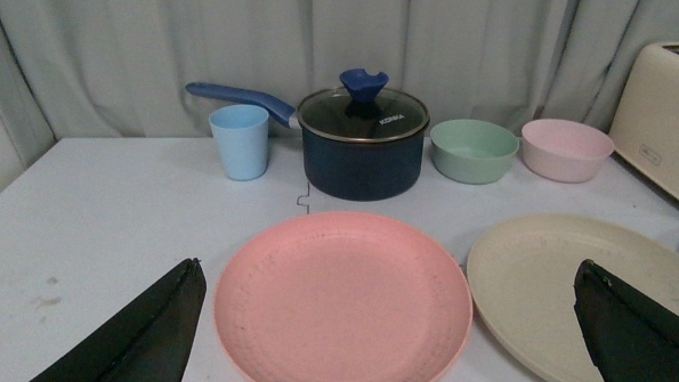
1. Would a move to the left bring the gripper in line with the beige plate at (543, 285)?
no
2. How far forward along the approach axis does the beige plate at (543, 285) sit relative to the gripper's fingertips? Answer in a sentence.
The forward distance from the fingertips along the tool axis to the beige plate at (543, 285) is 24.2 cm.
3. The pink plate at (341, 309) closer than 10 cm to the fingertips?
no
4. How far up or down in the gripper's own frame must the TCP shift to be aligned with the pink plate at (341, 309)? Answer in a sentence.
The up/down move of the end effector in its own frame that lines it up with the pink plate at (341, 309) is 25.4 cm down.
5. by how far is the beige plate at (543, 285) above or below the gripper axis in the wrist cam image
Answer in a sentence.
Looking through the wrist camera, the vertical separation between the gripper's forward line and the beige plate at (543, 285) is 24.7 cm down.
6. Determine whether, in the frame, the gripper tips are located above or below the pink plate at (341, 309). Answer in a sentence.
In the frame, the gripper tips are above the pink plate at (341, 309).
